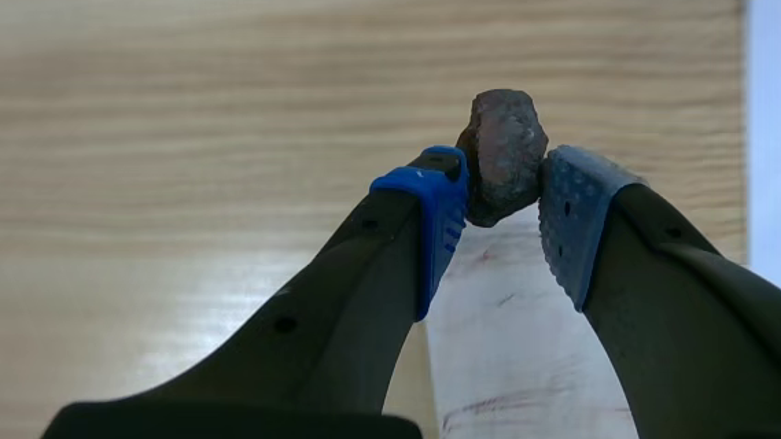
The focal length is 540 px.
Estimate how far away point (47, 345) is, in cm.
21.2
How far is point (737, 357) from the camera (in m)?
0.079
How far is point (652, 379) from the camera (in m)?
0.103
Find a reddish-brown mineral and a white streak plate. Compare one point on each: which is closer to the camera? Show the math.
Reddish-brown mineral: pixel (503, 157), depth ≈ 14.3 cm
White streak plate: pixel (529, 373), depth ≈ 16.6 cm
Depths: 14.3 < 16.6
Closer to the camera: reddish-brown mineral
